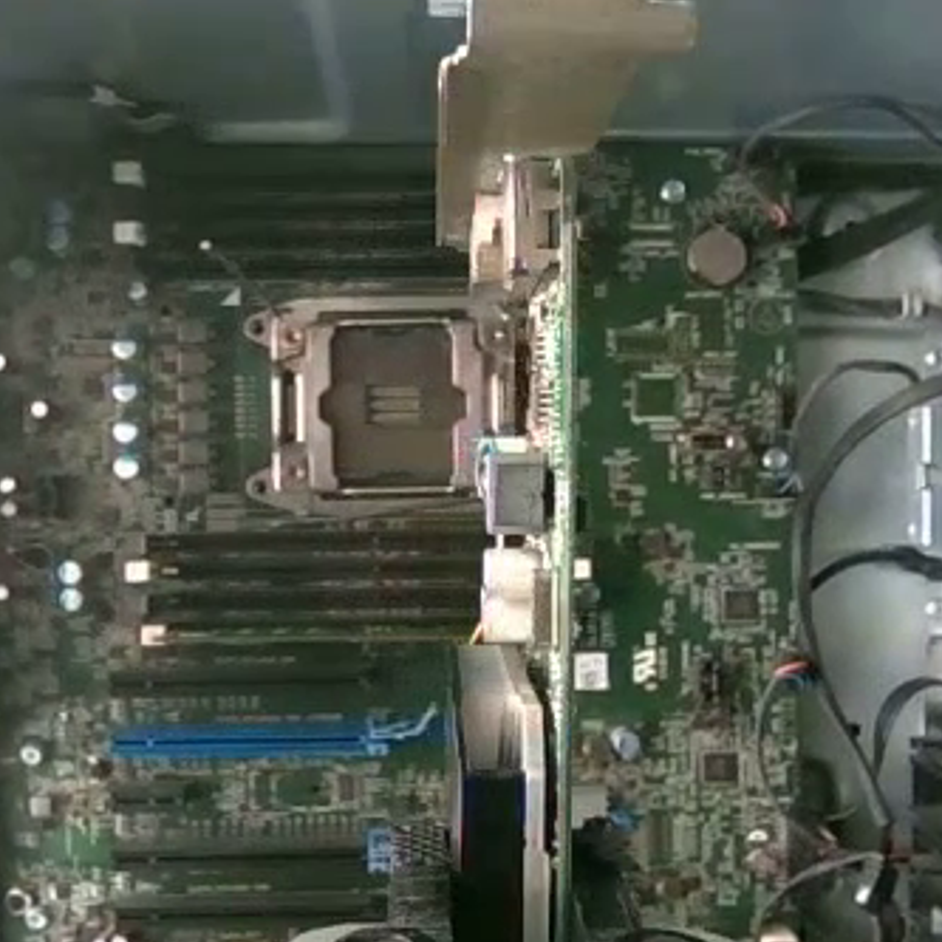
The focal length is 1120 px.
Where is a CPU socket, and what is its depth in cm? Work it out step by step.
Pixel: (386, 383)
Edge pixels: (272, 405), (510, 405)
Size in pixels = 510 - 272 = 238 px
Actual size ~ 8.2 cm
Distance = focal length * actual size / size in pixels = 1120 * 8.2 / 238 = 38.6 cm
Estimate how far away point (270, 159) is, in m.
0.386
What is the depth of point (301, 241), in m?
0.388
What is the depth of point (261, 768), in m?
0.394
